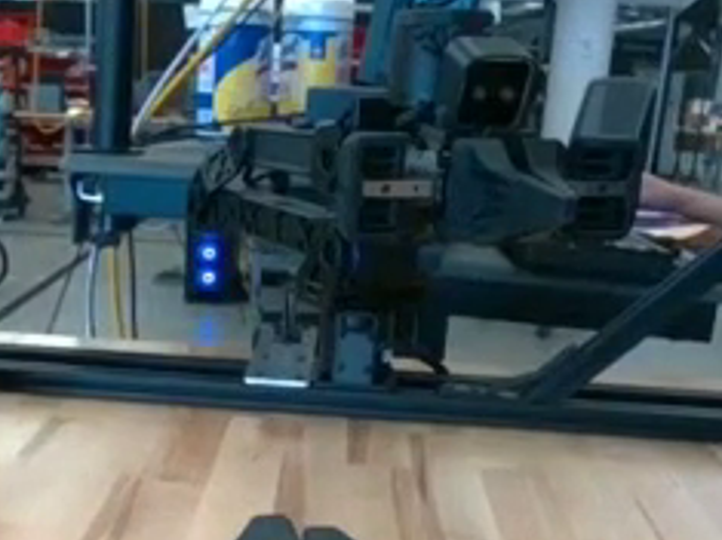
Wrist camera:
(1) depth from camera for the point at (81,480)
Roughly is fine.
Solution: 48 cm
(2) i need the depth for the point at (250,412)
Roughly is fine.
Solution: 60 cm
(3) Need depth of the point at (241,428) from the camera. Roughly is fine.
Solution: 56 cm
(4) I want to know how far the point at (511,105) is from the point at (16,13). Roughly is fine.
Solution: 371 cm
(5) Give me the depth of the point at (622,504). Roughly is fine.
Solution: 50 cm
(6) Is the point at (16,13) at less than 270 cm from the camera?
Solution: no
